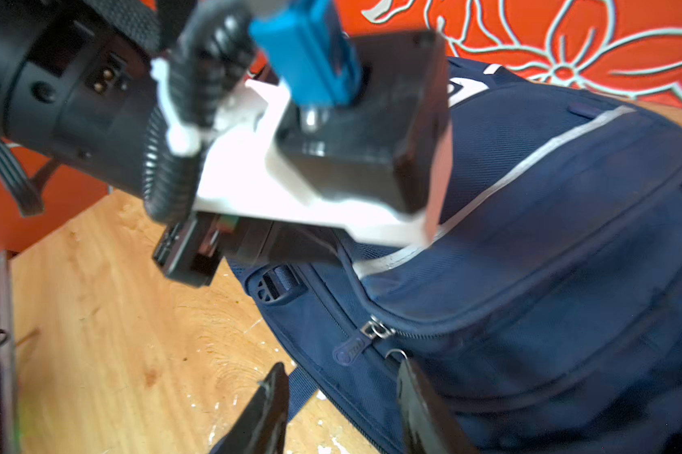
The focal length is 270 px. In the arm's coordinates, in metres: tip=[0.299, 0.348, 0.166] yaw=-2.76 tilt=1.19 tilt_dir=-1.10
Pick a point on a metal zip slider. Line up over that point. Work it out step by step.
Metal zip slider: at (373, 331)
Where the gripper would land: (373, 409)
Gap right in the image ≈ 0.005 m
Gap up in the image ≈ 0.032 m
Image right, in the arm's axes = (cos(yaw), sin(yaw)) = (cos(-2.76), sin(-2.76)) = (-0.928, -0.372)
Image up, in the arm's axes = (-sin(yaw), cos(yaw)) = (0.372, -0.928)
Move = gap right × image right + gap up × image up = 0.005 × (-0.928, -0.372) + 0.032 × (0.372, -0.928) = (0.007, -0.032) m
Goal = tip + move = (0.299, 0.348) + (0.007, -0.032) = (0.306, 0.316) m
Length of the move = √(0.007² + (-0.032)²) = 0.033 m
Lined up before moving (within 0.02 m)? 0.033 ≥ 0.02, so no
